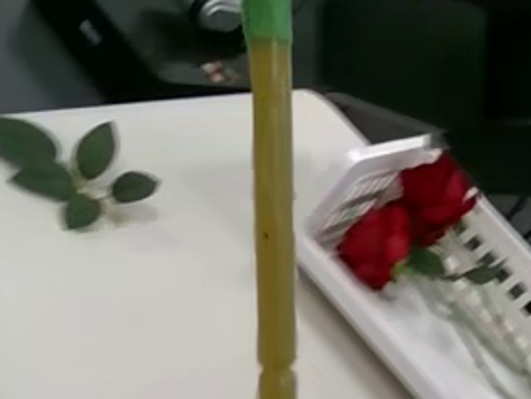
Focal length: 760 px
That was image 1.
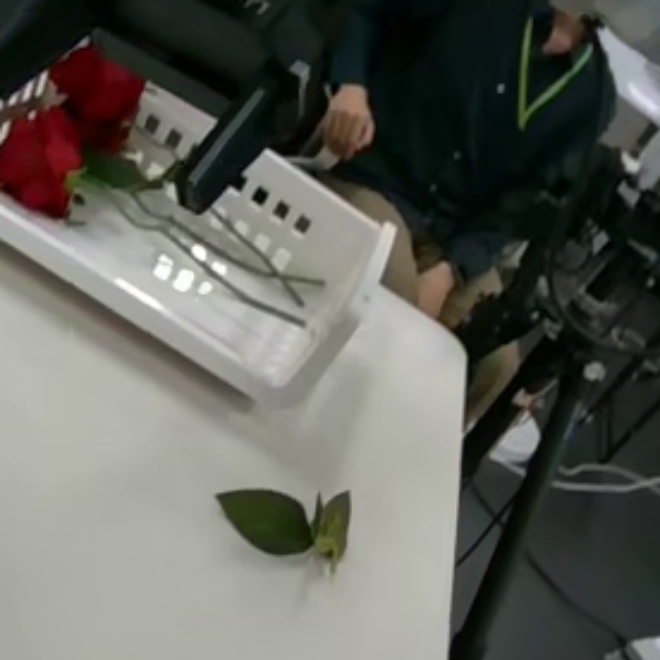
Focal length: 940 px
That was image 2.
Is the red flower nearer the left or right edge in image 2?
left
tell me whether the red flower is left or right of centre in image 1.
right
